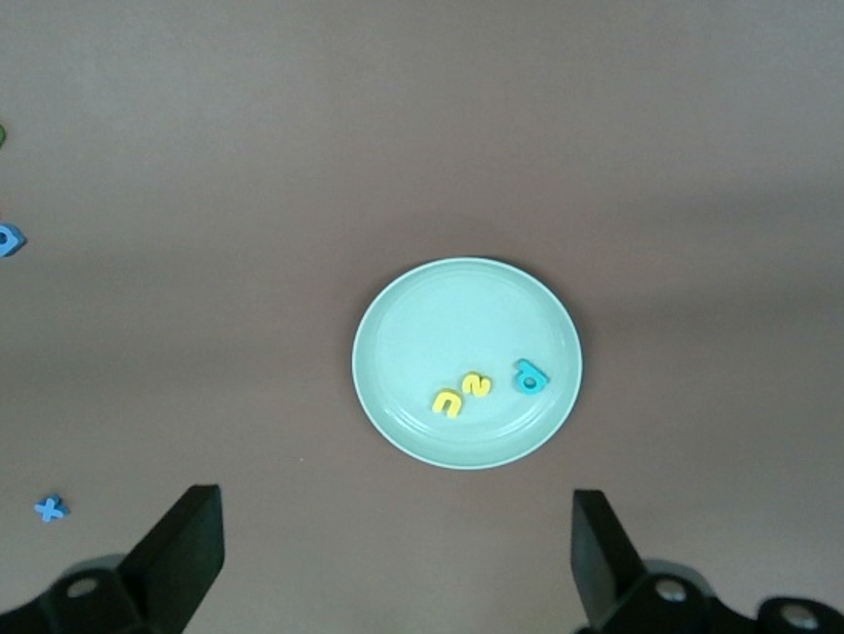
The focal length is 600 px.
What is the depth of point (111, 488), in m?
0.598
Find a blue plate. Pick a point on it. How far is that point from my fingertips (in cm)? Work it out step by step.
Where the fingertips would meet: pixel (402, 502), depth ≈ 16.4 cm
Blue plate: pixel (457, 317), depth ≈ 52.3 cm
Ahead = object depth − fingertip depth = 52.3 − 16.4 = 35.9 cm
Right of the fingertips ≈ 2.4 cm
Down from the fingertips ≈ -3.2 cm
Total distance = √(ahead² + right² + down²) = √(35.9² + 2.4² + (-3.2)²) = 36.1 cm
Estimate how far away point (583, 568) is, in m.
0.137
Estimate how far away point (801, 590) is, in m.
0.586
